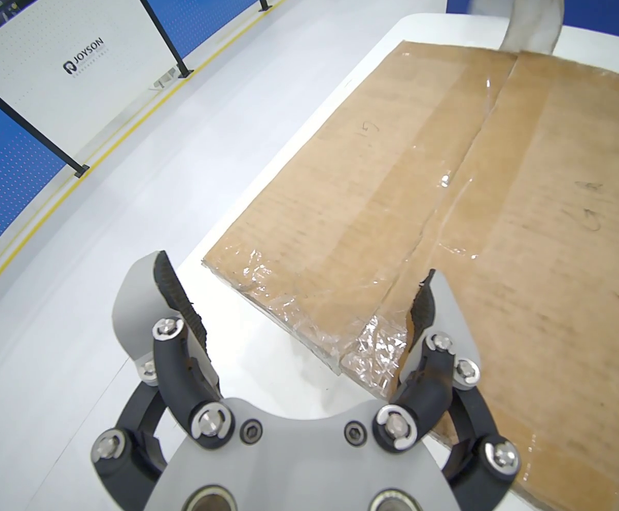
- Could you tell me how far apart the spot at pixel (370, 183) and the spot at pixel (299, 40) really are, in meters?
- I'd say 2.821 m.
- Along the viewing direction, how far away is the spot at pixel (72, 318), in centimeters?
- Somewhere near 127.2 cm.
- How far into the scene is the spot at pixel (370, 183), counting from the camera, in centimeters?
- It's 14.4 cm away.
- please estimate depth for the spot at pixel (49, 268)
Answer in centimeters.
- Roughly 152.1 cm from the viewpoint.
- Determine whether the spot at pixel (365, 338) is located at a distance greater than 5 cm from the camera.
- Yes.
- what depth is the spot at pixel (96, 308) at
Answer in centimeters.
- Approximately 126.4 cm.
